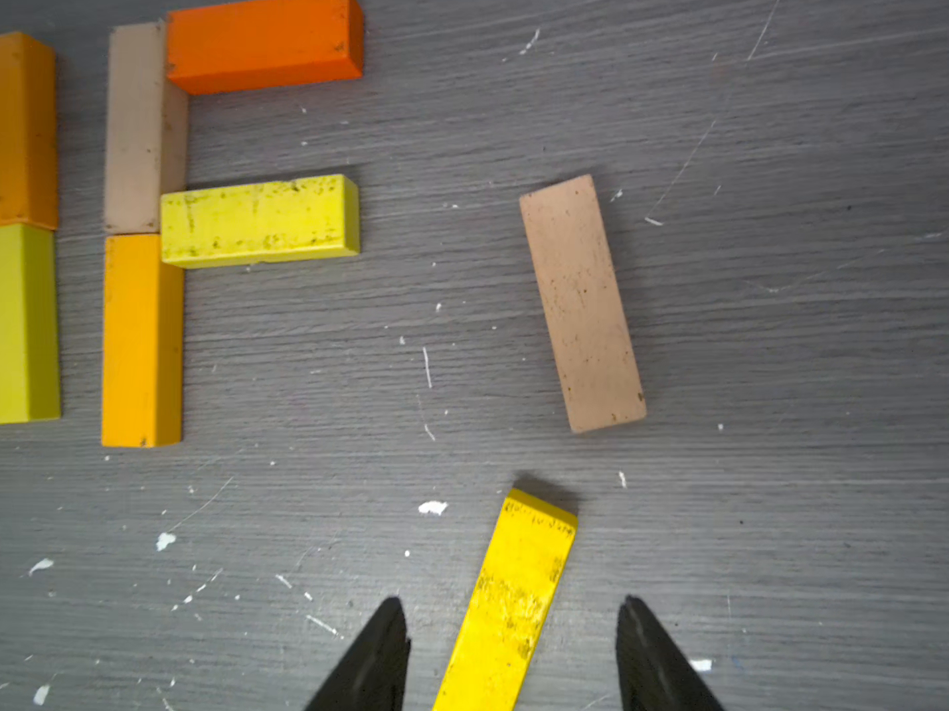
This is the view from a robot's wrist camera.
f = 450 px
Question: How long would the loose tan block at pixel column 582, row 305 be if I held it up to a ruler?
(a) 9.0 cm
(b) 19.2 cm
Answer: a

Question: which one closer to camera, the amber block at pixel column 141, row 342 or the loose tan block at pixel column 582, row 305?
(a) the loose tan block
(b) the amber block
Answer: a

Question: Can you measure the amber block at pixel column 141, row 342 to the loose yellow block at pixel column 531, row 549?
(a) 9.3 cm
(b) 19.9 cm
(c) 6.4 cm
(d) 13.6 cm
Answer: b

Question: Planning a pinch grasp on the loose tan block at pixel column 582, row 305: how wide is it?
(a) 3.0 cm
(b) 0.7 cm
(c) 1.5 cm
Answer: a

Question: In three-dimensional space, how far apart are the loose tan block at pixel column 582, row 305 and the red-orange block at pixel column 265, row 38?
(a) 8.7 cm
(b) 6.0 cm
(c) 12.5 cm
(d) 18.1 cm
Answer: d

